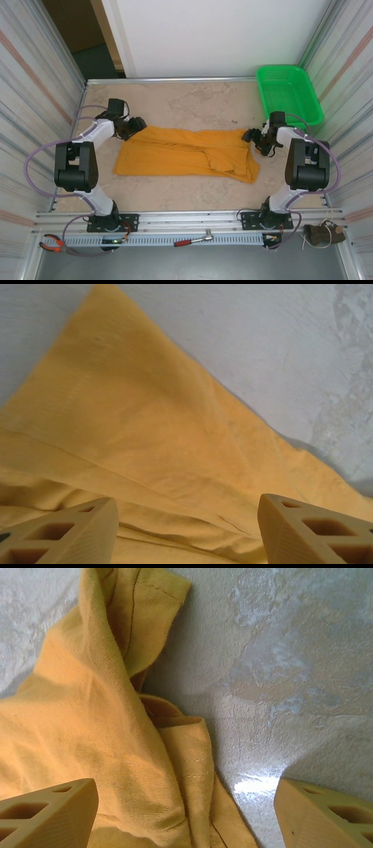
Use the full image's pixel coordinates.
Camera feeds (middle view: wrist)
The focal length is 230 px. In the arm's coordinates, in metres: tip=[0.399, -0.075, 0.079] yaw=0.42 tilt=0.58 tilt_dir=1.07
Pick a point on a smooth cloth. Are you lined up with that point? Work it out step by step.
Smooth cloth: pixel (145, 435)
Where the gripper would land: (147, 470)
Error right in the image ≈ 0.000 m
Error up in the image ≈ 0.021 m
Image right, in the arm's axes = (cos(yaw), sin(yaw)) = (cos(0.42), sin(0.42)) = (0.913, 0.408)
Image up, in the arm's axes = (-sin(yaw), cos(yaw)) = (-0.408, 0.913)
Move = error right · image right + error up · image up = 0.000 · (0.913, 0.408) + 0.021 · (-0.408, 0.913) = (-0.009, 0.019) m
Target = tip + move = (0.399, -0.075) + (-0.009, 0.019) = (0.390, -0.056) m
Length of the move = √((-0.009)² + 0.019²) = 0.021 m
Lined up (within 0.02 m)? 0.021 ≥ 0.02, so no
